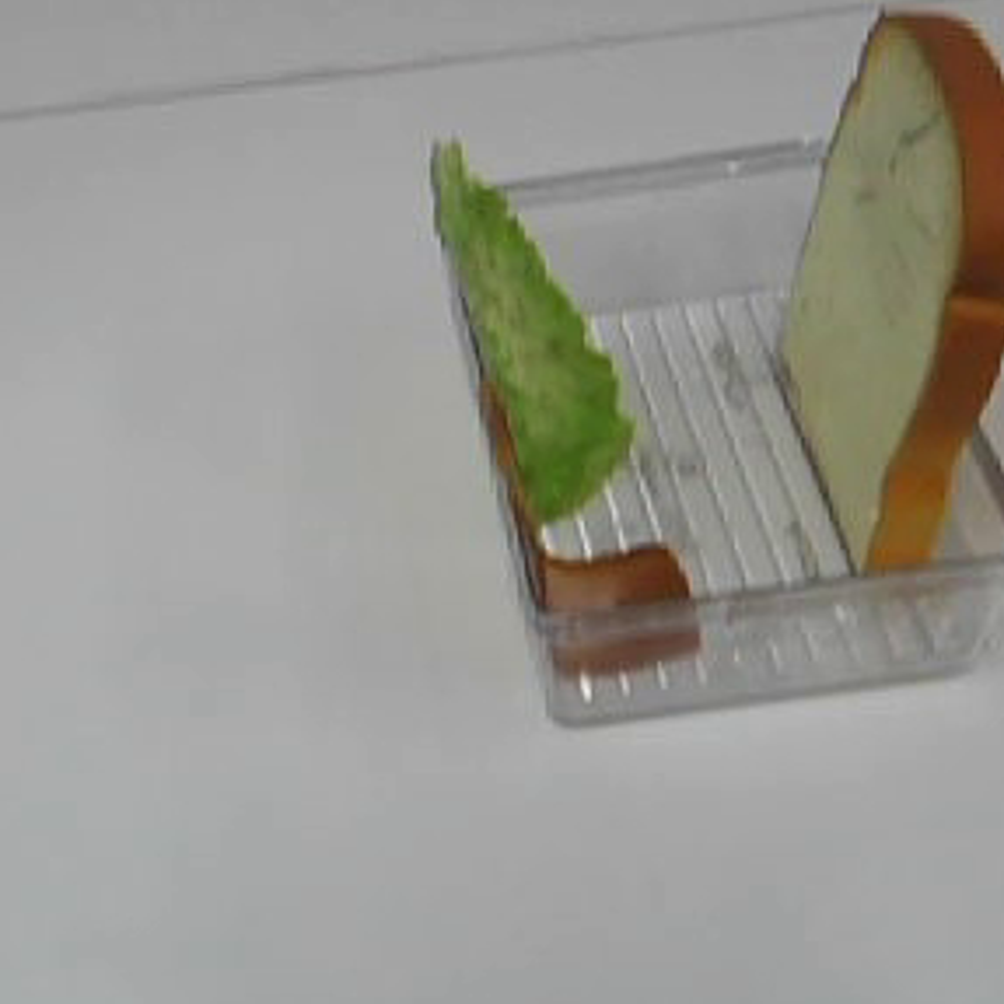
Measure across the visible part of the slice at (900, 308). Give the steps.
Real span ≈ 14.4 cm
Edges: (847, 546), (965, 27)
Apparent span = sqrt((965 - 847)^2 + (546 - 27)^2) = 532 px
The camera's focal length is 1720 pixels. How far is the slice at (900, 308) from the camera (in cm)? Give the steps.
Distance from the camera = focal length * real span / apparent span = 1720 * 14.4 / 532 = 46.6 cm
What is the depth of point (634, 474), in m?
0.549
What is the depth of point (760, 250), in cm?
59.0
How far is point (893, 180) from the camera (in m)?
0.466
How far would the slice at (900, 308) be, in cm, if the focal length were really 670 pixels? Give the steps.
Distance from the camera = focal length * real span / apparent span = 670 * 14.4 / 532 = 18.1 cm
